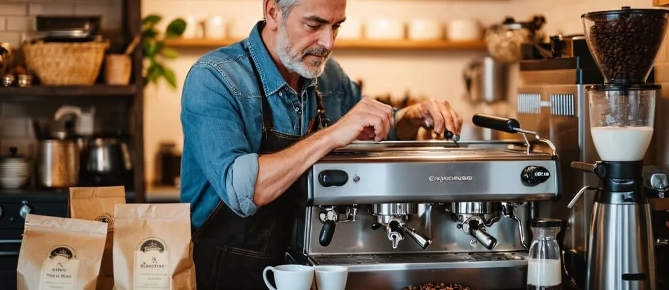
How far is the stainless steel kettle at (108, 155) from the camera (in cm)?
351.0
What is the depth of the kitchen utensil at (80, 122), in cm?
371.5
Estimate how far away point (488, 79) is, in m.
4.328
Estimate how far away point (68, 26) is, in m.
3.365
